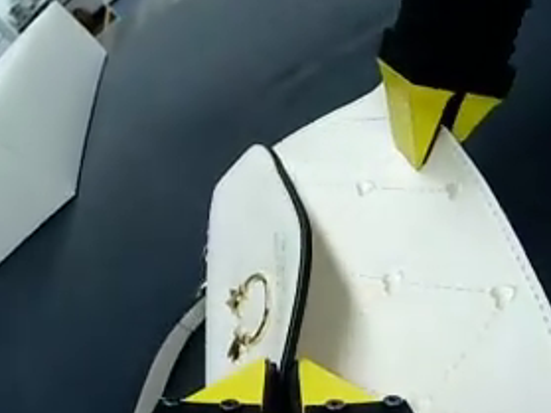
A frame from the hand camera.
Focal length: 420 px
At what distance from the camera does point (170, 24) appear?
23.0 in.
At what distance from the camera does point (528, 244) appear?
6.9 in.
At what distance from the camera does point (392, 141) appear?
7.4 in.
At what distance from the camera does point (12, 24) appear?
161.1 in.
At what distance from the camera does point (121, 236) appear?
13.8 in.
